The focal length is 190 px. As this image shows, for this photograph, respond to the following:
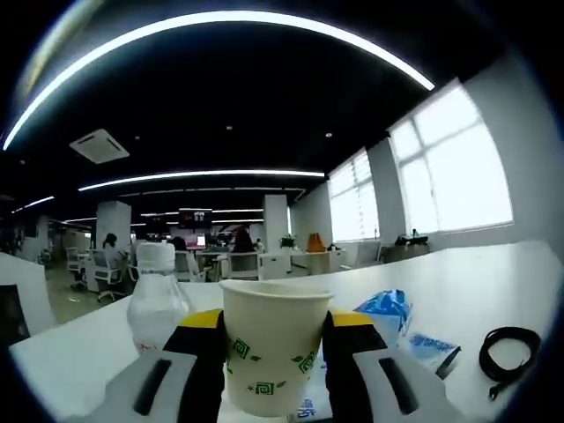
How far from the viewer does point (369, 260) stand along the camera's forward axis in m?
2.463

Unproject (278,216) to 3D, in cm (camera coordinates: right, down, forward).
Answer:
(-4.9, -21.8, 605.0)

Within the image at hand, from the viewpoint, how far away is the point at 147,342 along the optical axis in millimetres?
90

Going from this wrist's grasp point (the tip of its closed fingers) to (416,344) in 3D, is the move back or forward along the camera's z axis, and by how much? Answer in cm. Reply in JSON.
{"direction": "forward", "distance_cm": 4.3}

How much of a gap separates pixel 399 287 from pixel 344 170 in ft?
15.254

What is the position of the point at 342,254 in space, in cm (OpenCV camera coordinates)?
(122.2, 60.5, 347.0)

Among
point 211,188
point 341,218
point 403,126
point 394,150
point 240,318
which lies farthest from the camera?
point 211,188

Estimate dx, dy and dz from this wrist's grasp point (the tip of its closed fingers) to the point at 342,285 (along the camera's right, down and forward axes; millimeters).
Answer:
(247, 194, 548)

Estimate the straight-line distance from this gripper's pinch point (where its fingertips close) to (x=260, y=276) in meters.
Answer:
2.799

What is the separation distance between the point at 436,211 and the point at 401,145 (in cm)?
136.1

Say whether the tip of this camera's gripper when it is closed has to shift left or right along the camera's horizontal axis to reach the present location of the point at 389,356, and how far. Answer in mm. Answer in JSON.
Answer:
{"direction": "right", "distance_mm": 46}

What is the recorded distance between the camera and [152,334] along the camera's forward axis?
0.093 m

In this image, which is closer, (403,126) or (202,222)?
(403,126)

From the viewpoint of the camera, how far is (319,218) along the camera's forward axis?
609.7cm

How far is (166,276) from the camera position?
121 mm

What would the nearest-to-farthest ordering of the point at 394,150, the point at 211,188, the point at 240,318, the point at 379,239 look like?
the point at 240,318
the point at 394,150
the point at 379,239
the point at 211,188

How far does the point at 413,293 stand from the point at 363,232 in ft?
12.276

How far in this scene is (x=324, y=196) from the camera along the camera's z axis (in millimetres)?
5858

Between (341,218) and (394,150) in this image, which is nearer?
(394,150)

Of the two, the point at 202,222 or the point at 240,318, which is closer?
the point at 240,318

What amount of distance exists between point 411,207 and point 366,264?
123.9 centimetres

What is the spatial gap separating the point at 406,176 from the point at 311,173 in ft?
8.876

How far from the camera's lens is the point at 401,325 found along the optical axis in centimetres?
22.5

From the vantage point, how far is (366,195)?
3.781 meters

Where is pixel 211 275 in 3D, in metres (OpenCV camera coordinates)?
(-1.409, 1.075, 3.575)

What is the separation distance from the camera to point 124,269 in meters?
2.507

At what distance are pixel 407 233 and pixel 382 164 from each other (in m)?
1.466
